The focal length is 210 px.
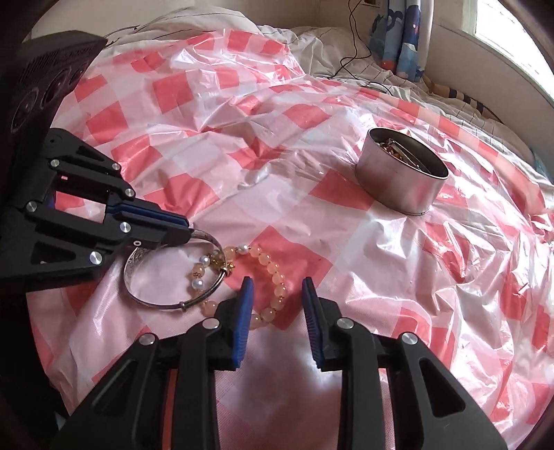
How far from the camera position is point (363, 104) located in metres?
0.35

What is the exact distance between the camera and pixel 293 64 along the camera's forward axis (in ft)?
1.60

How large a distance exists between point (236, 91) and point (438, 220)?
14.91 inches

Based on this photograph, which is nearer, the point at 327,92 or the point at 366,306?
the point at 366,306

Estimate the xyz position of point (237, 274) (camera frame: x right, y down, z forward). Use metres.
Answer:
(-0.026, 0.026, 0.131)

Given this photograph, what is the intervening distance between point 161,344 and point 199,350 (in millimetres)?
20

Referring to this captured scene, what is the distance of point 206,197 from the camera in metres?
0.17

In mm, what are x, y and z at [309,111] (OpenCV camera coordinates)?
(47, -180, 278)

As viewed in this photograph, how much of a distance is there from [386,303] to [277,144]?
21.5 centimetres

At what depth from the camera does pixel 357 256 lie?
14.7cm

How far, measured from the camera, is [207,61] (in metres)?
0.27

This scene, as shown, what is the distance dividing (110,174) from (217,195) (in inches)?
3.69

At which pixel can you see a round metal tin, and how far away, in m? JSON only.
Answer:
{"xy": [401, 176], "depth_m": 0.162}

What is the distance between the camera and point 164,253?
0.13m

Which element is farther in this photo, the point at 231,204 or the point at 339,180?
the point at 339,180

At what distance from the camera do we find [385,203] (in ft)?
0.61

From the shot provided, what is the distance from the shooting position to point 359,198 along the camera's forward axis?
0.597 feet

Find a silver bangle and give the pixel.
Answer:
(138, 294)
